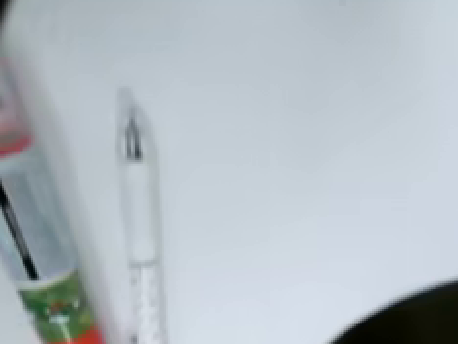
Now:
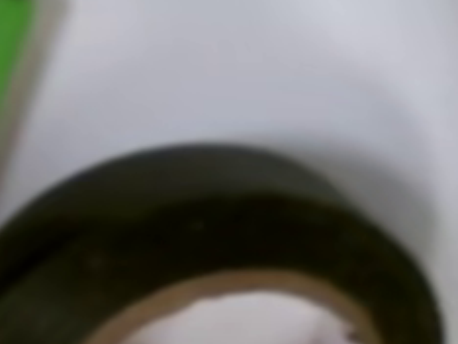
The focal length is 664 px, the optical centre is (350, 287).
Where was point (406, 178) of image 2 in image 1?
out of view
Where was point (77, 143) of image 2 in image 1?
out of view
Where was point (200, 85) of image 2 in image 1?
out of view
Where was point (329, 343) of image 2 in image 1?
out of view
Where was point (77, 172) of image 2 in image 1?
out of view
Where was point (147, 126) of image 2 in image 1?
out of view
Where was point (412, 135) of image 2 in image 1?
out of view
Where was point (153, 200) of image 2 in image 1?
out of view
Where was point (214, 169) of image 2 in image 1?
out of view
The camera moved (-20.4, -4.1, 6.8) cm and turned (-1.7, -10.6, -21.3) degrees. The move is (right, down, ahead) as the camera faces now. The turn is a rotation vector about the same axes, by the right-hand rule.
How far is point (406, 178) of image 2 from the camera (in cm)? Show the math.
In image 1: out of view, so can't triangulate
Depth by eye: about 9.6 cm
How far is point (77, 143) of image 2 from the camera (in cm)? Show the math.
In image 1: out of view, so can't triangulate
Depth by eye: about 7.5 cm
